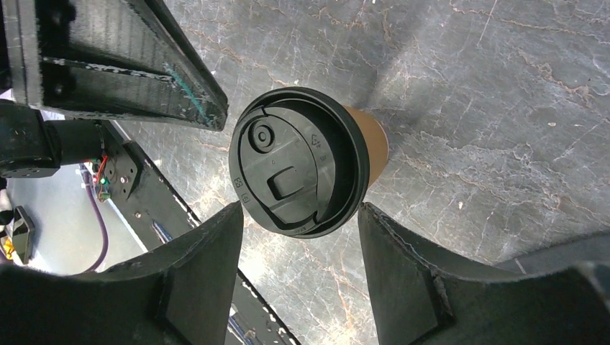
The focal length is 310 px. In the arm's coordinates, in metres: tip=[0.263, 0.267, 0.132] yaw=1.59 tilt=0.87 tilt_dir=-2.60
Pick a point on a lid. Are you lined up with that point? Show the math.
Lid: at (297, 154)
Where the gripper would land if it went straight down: (314, 202)
Offset right in the picture ~ -0.010 m
Offset up in the picture ~ 0.024 m
Picture right, in the arm's axes = (cos(yaw), sin(yaw)) = (cos(1.59), sin(1.59)) = (-0.019, 1.000)
Picture up, in the arm's axes = (-sin(yaw), cos(yaw)) = (-1.000, -0.019)
Move = offset right * picture right + offset up * picture up = -0.010 * (-0.019, 1.000) + 0.024 * (-1.000, -0.019) = (-0.024, -0.010) m
Target = tip + move = (0.263, 0.267) + (-0.024, -0.010) = (0.239, 0.257) m
Distance to move = sqrt((-0.024)**2 + (-0.010)**2) = 0.026 m
Lined up (within 0.02 m)? 0.026 >= 0.02, so no
